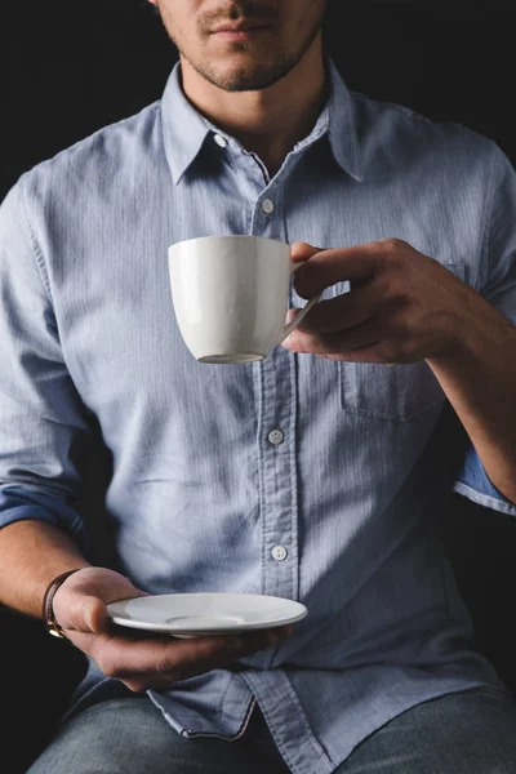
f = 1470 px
Q: Could you tell me the width of the white ceramic cup? Reply in plain English.
A: roughly 91 millimetres
Q: From where this photo was taken, how far away is the shirt collar? Reply in plain English.
A: 1359 millimetres from the camera.
Q: Longest visible extent of the white saucer? Reply in plain English.
A: 146 millimetres end to end.
Q: What's the length of the vector from the shirt collar at (198, 127) to the white ceramic cup at (232, 296)? Reply in plain English.
A: 398 millimetres
